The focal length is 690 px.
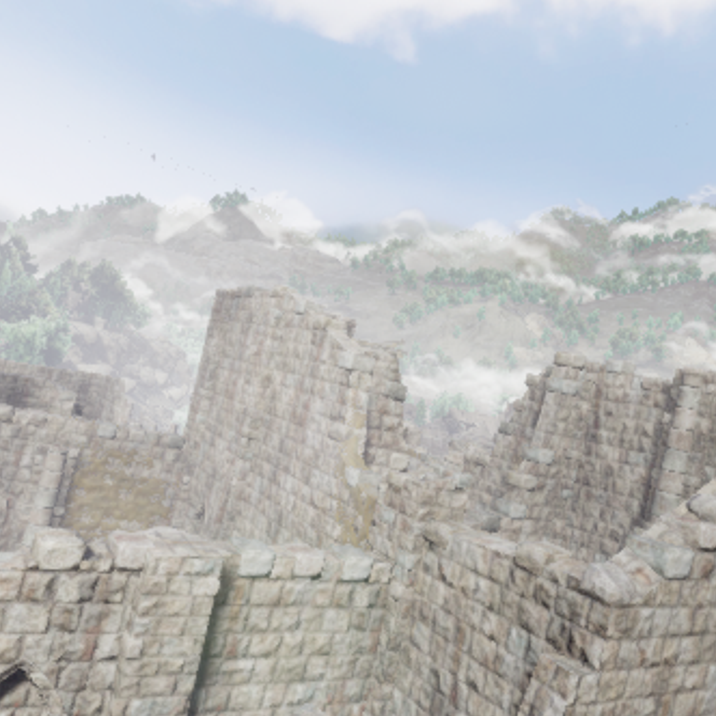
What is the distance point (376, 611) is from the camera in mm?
14599

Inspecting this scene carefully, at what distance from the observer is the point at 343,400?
18.6 meters

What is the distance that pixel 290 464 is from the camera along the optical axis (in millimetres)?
20375

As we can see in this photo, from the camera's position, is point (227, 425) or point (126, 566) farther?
point (227, 425)

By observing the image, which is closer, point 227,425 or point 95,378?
point 227,425

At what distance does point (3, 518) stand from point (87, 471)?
2.97 metres

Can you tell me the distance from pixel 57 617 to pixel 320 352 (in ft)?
34.7

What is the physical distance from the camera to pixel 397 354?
25.5m

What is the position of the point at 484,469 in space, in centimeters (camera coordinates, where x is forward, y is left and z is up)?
(2696, -491, -428)

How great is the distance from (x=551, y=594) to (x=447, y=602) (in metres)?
2.67

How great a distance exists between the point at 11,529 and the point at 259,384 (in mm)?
10021

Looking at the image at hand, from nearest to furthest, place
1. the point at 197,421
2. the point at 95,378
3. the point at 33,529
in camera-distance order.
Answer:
the point at 33,529 → the point at 197,421 → the point at 95,378

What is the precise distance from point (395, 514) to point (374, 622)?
219 cm

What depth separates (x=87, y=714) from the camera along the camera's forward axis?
1175 centimetres

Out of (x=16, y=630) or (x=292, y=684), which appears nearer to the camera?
(x=16, y=630)

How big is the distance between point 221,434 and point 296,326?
19.4ft

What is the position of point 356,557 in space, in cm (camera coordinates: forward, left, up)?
(1419, 1, -401)

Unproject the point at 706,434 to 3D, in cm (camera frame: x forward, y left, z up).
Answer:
(1956, -988, -216)

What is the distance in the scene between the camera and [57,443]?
80.0 feet

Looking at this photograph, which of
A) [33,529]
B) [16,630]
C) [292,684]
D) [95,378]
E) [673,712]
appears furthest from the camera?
[95,378]

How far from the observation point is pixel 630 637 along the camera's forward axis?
36.1 feet

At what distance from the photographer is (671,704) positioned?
11.8m

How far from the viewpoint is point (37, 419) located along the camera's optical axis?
24.1 meters
